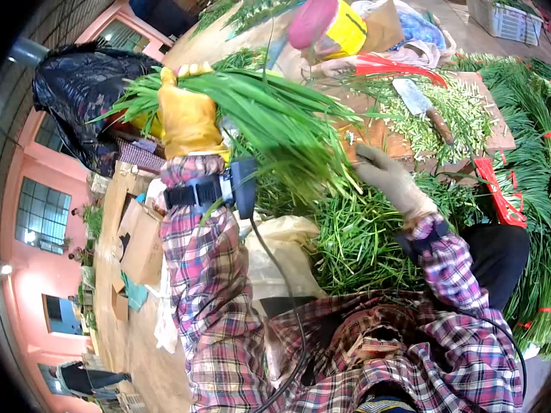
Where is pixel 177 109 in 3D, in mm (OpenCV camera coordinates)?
(-107, -103, 193)

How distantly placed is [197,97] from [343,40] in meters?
0.73

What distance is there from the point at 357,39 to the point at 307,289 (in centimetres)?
92.0

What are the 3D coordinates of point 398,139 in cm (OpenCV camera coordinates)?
(33.8, -18.7, 49.4)

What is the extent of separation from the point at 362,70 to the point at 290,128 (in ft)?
2.04

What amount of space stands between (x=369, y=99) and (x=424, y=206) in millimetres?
480

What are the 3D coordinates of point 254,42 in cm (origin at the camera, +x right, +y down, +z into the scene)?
(-27.9, -180.9, 182.3)

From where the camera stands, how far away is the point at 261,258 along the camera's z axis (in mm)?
495

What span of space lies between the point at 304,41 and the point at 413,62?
42.0 cm

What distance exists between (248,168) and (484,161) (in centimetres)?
61.9

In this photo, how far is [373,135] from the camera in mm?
545

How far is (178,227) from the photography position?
196 millimetres

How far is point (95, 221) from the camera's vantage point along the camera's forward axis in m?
3.64

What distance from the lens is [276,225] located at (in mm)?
602

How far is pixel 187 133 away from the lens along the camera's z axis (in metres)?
0.19

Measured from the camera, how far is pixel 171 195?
202 mm

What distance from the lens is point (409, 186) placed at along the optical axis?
0.26 m

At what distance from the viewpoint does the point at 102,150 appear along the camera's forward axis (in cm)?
62.7
